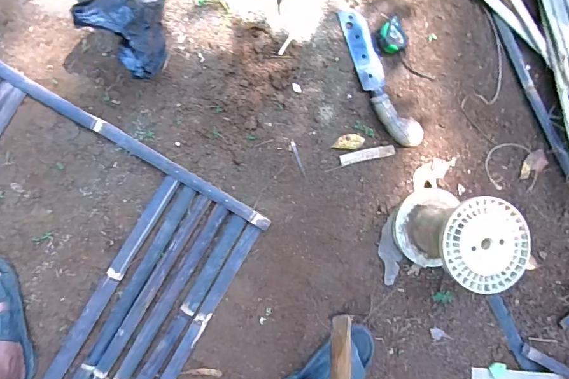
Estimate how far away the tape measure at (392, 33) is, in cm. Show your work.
Edges: (384, 21), (400, 52)
Real size ≈ 8.8 cm
Apparent size = √((400 − 384)² + (52 − 21)²) = 35 px
Focal length ≈ 370 px
Distance = focal length × real size ÷ apparent size = 370 × 8.8 ÷ 35 = 93.0 cm
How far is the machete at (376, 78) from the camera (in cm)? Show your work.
Edges: (340, 10), (413, 147)
Real size ≈ 38.7 cm
Apparent size = √((413 − 340)² + (147 − 10)²) = 155 px
Distance = focal length × real size ÷ apparent size = 370 × 38.7 ÷ 155 = 92.4 cm
